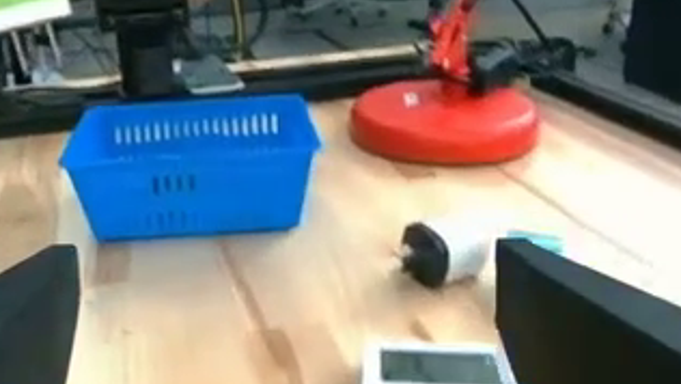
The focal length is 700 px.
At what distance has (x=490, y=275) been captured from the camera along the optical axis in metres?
0.39

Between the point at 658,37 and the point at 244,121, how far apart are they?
3210 mm

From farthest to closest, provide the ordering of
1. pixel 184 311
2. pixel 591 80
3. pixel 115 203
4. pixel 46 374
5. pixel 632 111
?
pixel 591 80 → pixel 632 111 → pixel 115 203 → pixel 184 311 → pixel 46 374

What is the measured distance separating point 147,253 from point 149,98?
0.24 m

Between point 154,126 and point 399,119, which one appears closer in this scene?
point 154,126

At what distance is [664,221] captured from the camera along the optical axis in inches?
17.77

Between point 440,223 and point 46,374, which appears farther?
point 440,223

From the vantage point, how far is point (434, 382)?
0.29m

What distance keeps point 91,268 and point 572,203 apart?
30.2 cm

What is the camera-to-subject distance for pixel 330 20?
14.805ft

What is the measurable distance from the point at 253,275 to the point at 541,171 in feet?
0.79

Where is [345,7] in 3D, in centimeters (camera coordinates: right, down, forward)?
(2.0, -118.7, 451.6)

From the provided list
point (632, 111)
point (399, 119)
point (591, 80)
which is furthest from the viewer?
point (591, 80)

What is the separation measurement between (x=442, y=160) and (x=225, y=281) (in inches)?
8.38

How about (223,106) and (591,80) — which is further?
(591,80)

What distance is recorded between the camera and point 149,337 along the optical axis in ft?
1.08

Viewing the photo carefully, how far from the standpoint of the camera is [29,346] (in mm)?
81

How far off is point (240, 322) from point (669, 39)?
3327mm

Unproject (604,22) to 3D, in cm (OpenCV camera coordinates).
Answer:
(143.4, -94.2, 408.1)

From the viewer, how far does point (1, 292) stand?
81mm

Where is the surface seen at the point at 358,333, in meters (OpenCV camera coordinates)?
(0.007, 0.066, 0.339)

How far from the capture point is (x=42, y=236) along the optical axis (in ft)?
1.39

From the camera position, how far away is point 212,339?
0.33 meters
